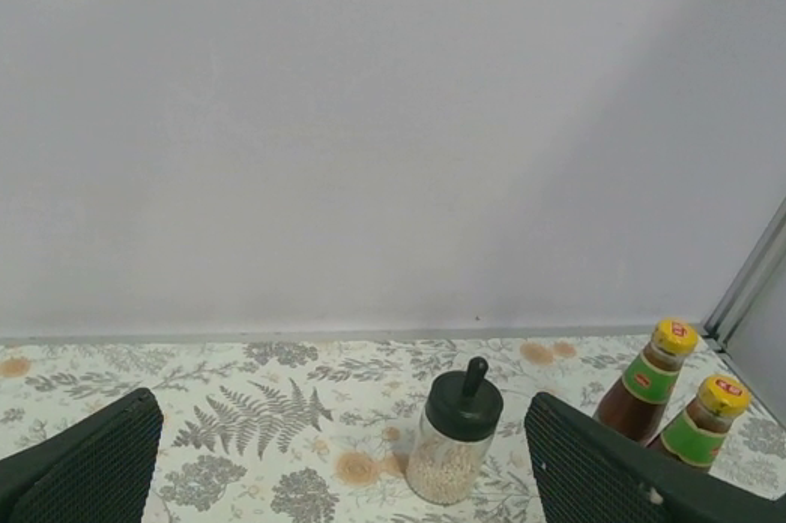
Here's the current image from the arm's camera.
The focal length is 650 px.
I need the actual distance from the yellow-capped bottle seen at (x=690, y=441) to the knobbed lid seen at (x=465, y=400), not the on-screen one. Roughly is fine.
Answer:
Around 17 cm.
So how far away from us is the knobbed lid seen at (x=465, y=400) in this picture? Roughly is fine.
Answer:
Roughly 53 cm from the viewpoint.
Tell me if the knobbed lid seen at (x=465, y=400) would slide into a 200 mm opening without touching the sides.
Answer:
yes
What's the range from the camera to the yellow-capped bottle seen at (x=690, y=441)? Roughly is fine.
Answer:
I'd say 48 cm.
